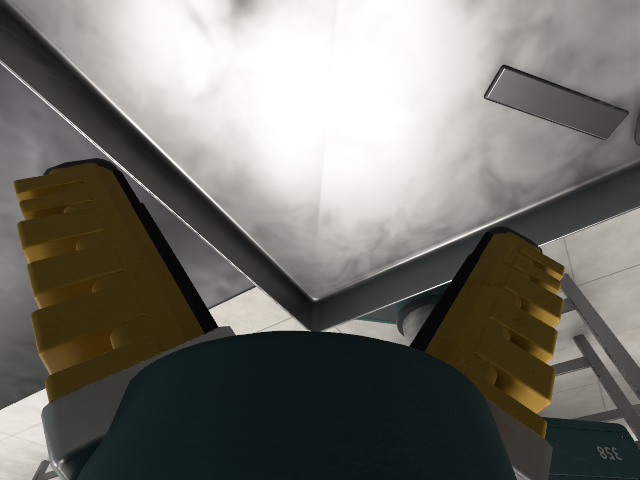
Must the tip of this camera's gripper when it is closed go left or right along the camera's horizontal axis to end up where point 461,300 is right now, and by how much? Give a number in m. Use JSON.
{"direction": "right", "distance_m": 0.038}

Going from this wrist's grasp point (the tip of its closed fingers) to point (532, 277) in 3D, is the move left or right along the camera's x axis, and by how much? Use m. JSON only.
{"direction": "right", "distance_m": 0.062}

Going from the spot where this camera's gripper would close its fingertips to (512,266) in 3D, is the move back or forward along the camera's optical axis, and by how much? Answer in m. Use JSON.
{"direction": "back", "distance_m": 0.021}

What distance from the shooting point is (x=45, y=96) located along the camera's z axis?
26.4 centimetres

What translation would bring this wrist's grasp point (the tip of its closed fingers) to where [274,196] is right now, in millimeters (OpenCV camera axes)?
(-46, -45, 268)

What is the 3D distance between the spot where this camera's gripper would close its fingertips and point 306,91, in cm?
23.5

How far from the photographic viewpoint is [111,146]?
30.0 centimetres

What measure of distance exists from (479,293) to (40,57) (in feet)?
1.174

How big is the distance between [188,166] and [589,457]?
0.660 m

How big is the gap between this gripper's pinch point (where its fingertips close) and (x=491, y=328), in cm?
6.2

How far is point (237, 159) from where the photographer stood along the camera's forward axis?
1.168 ft

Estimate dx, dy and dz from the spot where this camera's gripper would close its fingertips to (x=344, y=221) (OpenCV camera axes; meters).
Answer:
(0.033, -0.019, 0.292)

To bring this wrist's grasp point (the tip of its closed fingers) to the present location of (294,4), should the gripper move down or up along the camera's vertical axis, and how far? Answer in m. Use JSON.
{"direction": "up", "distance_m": 0.180}

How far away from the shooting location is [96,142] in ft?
0.945

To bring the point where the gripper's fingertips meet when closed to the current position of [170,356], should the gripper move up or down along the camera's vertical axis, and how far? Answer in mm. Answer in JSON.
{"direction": "down", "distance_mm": 19}

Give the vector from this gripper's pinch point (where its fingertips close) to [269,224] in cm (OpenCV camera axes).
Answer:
(-5.6, -1.6, 29.3)

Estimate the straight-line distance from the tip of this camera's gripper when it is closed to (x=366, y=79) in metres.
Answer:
0.239

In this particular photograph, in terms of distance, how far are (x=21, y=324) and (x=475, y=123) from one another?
2.263 ft

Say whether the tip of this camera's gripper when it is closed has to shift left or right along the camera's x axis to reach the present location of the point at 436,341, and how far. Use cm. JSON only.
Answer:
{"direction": "right", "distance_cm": 2.8}

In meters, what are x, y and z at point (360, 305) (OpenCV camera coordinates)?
(0.053, 0.085, 0.453)
